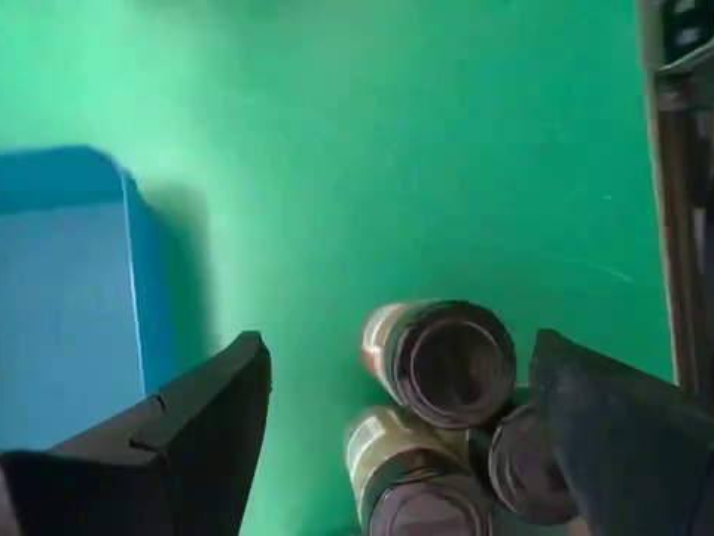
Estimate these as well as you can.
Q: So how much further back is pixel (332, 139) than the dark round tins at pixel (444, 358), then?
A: 4.2 inches
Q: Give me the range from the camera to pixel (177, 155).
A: 10.2 inches
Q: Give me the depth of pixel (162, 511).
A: 2.3 inches
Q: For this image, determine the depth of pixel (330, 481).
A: 10.1 inches
